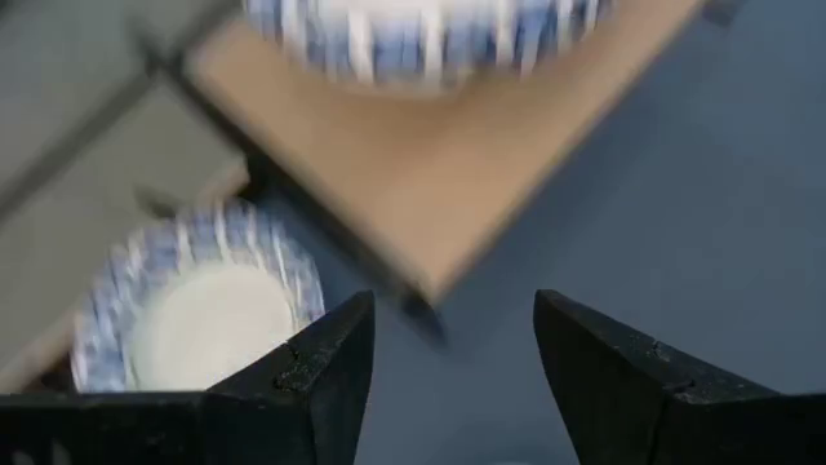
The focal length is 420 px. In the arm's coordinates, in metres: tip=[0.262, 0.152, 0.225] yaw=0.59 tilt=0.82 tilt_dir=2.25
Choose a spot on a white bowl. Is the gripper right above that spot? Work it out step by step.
White bowl: pixel (192, 310)
Spot straight below the gripper: (460, 401)
Offset right in the image ≈ -0.223 m
Offset up in the image ≈ 0.073 m
Image right, in the arm's axes = (cos(yaw), sin(yaw)) = (cos(0.59), sin(0.59)) = (0.831, 0.556)
Image up, in the arm's axes = (-sin(yaw), cos(yaw)) = (-0.556, 0.831)
Move = offset right · image right + offset up · image up = -0.223 · (0.831, 0.556) + 0.073 · (-0.556, 0.831) = (-0.226, -0.063) m
Goal = tip + move = (0.262, 0.152) + (-0.226, -0.063) = (0.036, 0.089) m
Length of the move = √((-0.226)² + (-0.063)²) = 0.235 m
Lined up (within 0.02 m)? 0.235 ≥ 0.02, so no
